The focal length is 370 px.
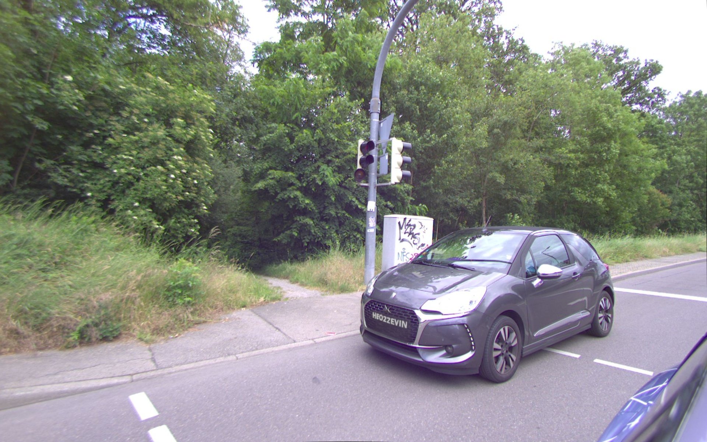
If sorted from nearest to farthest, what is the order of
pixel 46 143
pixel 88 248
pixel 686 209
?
pixel 88 248 < pixel 46 143 < pixel 686 209

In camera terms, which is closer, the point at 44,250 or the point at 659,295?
the point at 44,250

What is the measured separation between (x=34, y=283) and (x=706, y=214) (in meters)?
47.0

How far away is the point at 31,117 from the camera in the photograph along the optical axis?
6.41 metres

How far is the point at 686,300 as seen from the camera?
718 centimetres

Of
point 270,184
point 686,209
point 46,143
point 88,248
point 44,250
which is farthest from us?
point 686,209

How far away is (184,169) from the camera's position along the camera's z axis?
765 centimetres

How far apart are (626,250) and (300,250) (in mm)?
12512

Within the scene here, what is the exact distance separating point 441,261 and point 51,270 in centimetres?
491

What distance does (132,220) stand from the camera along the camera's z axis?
6.92 meters

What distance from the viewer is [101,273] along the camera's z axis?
480cm

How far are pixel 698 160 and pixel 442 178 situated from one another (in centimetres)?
3482

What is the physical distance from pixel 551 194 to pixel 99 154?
2356 centimetres

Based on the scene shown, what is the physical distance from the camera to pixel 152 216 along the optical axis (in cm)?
787

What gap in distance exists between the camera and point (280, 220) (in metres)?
13.1

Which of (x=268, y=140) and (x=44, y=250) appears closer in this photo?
(x=44, y=250)

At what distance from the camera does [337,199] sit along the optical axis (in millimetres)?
11837

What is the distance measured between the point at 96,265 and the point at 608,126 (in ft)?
85.3

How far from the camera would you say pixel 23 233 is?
4686mm

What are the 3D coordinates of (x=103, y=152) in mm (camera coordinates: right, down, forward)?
(-5054, -1268, 7529)

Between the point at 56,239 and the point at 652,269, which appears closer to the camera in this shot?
the point at 56,239

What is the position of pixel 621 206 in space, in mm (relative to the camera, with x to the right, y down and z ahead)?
(18948, -697, 25388)

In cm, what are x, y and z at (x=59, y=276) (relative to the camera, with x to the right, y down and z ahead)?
(-372, 74, 470)
